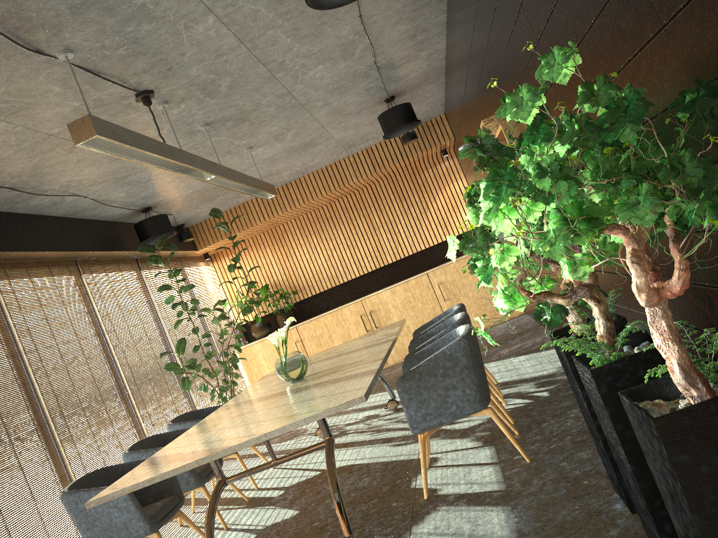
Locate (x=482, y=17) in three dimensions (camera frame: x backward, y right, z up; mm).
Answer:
(-4302, 851, 1744)

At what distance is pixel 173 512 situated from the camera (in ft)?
15.7

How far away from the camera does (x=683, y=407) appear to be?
173 cm

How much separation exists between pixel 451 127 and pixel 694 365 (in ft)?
27.3

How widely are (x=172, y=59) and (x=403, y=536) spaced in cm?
356

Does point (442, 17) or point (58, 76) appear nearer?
point (58, 76)

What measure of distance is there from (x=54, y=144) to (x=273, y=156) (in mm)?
3463

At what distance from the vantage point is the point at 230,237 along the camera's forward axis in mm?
8925

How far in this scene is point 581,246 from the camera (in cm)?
238

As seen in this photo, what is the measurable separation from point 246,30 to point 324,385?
8.56 ft

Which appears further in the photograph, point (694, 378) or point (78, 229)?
point (78, 229)

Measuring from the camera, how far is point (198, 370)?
8.77 meters

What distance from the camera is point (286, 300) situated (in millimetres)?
11168

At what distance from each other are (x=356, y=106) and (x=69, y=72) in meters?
3.98

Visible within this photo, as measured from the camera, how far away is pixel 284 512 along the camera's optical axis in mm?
5144

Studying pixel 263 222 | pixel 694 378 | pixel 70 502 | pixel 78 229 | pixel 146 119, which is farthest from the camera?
pixel 263 222

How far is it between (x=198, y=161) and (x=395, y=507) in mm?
3111

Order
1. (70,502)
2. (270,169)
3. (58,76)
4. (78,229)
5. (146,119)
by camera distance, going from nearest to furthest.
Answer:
(58,76) → (70,502) → (146,119) → (78,229) → (270,169)

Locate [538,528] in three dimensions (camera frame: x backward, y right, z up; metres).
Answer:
(-3.19, 0.92, -1.33)

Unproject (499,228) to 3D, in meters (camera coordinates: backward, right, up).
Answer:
(-1.87, 0.42, 0.12)

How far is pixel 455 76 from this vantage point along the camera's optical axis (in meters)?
6.85

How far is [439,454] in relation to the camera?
498cm

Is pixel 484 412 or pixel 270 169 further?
pixel 270 169
